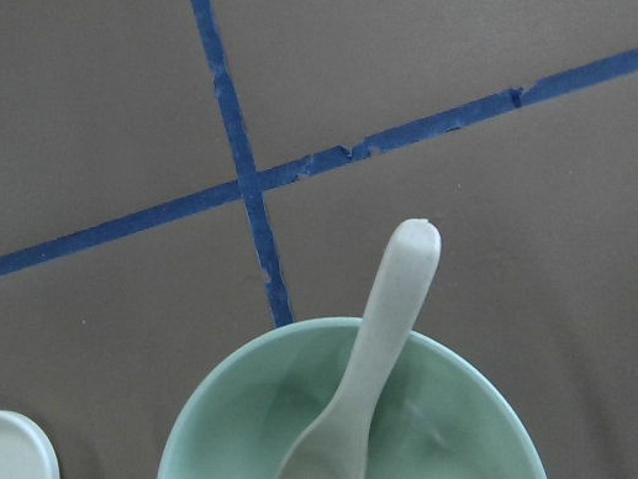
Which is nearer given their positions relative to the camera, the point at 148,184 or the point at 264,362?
the point at 264,362

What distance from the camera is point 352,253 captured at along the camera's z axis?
0.260 meters

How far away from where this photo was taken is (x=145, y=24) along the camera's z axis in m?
0.299

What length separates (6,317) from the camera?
0.964 ft

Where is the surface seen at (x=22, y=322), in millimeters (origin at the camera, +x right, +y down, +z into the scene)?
(-151, 42, 292)

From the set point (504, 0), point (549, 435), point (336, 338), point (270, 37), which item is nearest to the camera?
point (336, 338)

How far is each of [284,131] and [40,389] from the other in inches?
6.92

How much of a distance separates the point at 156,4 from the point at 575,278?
0.245m

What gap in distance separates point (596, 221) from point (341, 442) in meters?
0.142

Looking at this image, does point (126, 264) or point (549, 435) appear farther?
point (126, 264)

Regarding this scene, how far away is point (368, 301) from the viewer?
10.02 inches

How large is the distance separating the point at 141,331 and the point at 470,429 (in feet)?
0.520

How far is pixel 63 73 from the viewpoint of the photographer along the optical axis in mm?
306

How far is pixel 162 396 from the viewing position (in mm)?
271

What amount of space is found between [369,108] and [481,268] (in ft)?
0.296

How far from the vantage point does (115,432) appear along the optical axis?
10.75 inches

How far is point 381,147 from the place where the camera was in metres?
0.263

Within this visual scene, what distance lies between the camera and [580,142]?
0.245 metres

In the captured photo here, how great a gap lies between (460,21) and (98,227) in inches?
7.97

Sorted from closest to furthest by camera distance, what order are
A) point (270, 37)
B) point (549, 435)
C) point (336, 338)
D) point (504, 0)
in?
1. point (336, 338)
2. point (549, 435)
3. point (504, 0)
4. point (270, 37)

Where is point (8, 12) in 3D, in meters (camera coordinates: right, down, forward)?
(-0.173, -0.126, 0.319)

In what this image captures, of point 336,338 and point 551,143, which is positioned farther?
point 551,143

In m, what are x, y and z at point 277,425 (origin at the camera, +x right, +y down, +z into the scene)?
(-0.018, 0.078, 0.239)
